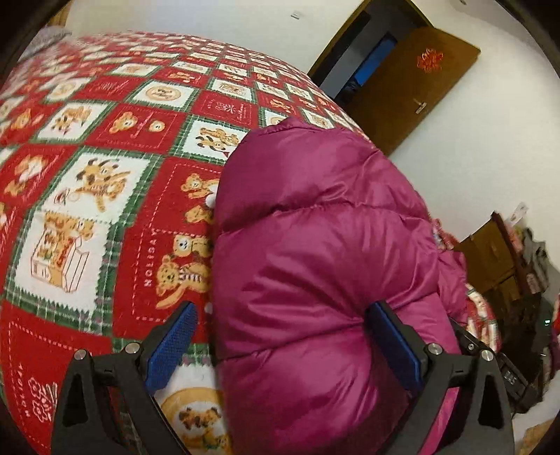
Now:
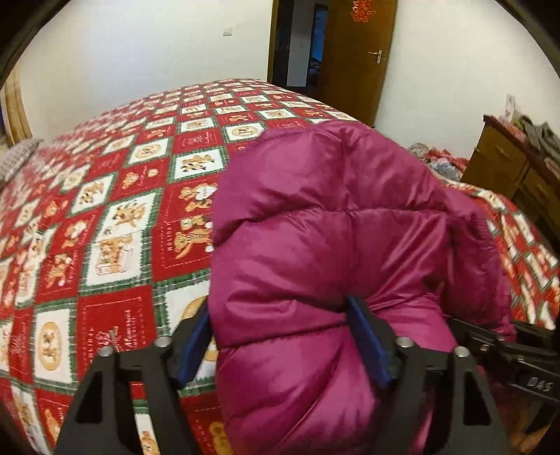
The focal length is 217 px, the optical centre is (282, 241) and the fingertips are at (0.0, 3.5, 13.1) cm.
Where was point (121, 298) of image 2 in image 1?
[62, 341]
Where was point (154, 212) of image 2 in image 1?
[137, 197]
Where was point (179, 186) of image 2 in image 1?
[186, 167]
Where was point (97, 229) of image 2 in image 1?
[51, 184]
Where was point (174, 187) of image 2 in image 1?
[178, 165]
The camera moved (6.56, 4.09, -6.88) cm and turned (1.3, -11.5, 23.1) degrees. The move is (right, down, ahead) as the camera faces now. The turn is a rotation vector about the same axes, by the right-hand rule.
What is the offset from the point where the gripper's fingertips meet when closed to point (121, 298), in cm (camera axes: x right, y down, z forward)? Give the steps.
Match in image 1: (62, 341)
Lens distortion: too large to triangulate
Estimated depth ≈ 14.0 cm
Right of the camera ≈ -13.6 cm
Down from the camera ≈ 4.8 cm
Offset = (right, down, depth) − fingertips = (-13.6, 4.8, 14.0) − (0.0, 3.5, 13.1) = (-13.6, 1.3, 0.9) cm
If I closed now, would that point be between the fingertips? no
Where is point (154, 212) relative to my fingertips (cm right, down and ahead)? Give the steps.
Match in image 1: (137, 197)
Lens distortion: too large to triangulate
Estimated depth ≈ 20.8 cm
Right of the camera ≈ -14.1 cm
Down from the camera ≈ -3.2 cm
Offset = (right, down, depth) − fingertips = (-14.1, -3.2, 20.8) − (0.0, 3.5, 13.1) = (-14.1, -6.7, 7.7) cm
If I closed now, would that point be between the fingertips? no
